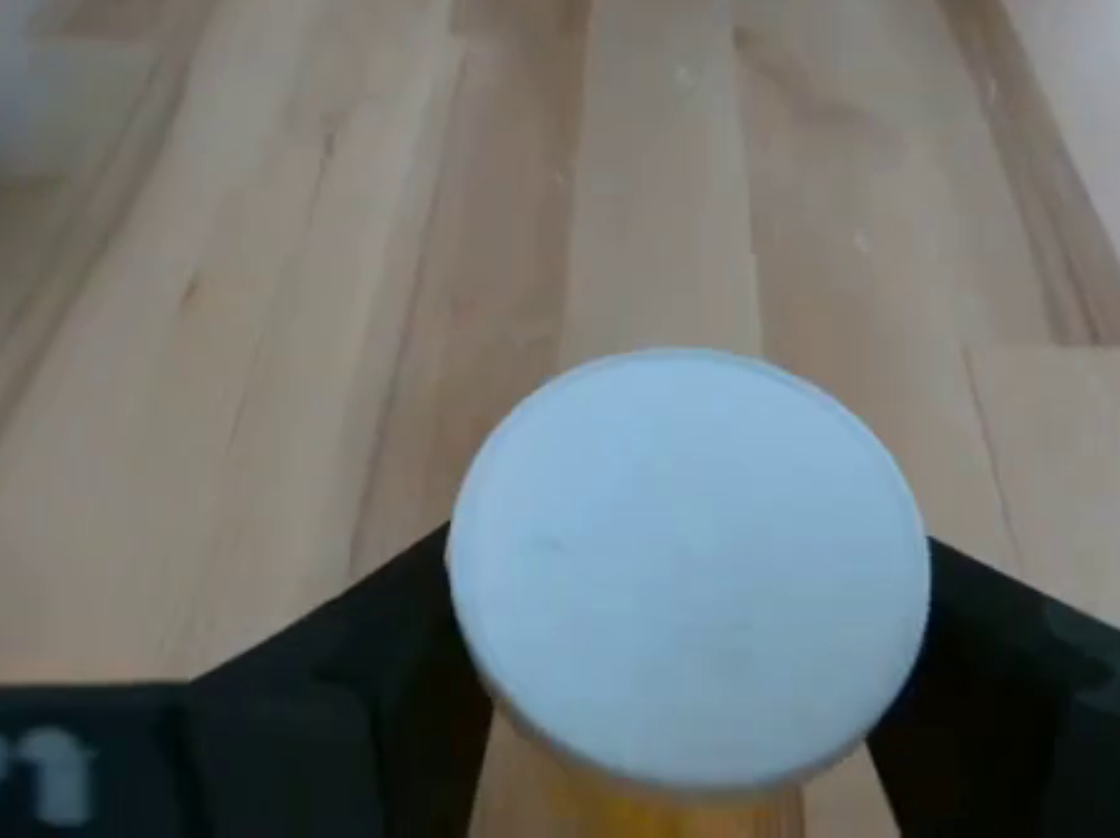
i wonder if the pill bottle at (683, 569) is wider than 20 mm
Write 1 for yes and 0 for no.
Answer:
1
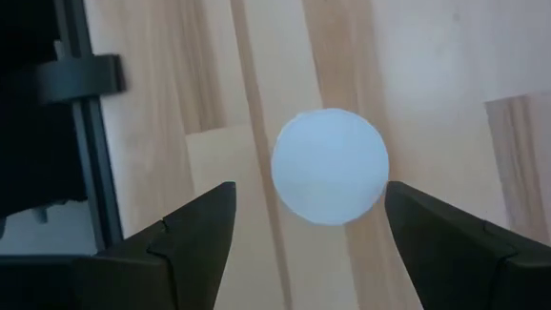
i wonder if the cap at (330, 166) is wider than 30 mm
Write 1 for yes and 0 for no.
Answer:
1
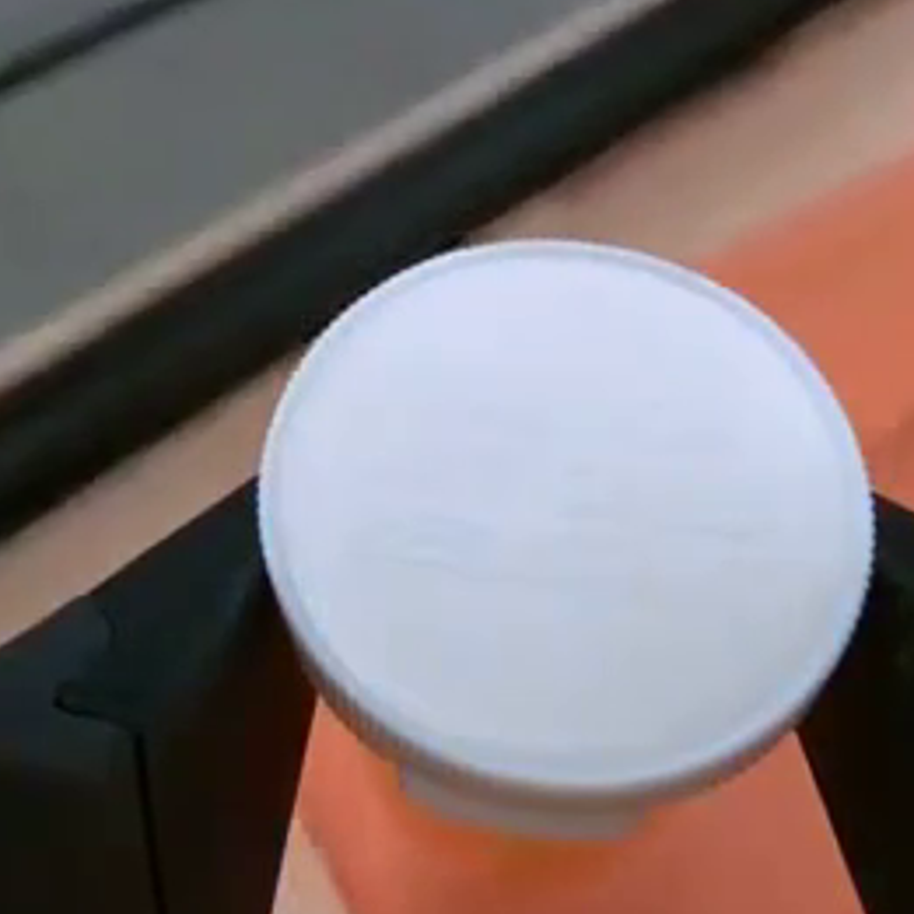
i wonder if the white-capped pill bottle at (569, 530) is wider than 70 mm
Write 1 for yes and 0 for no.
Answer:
0
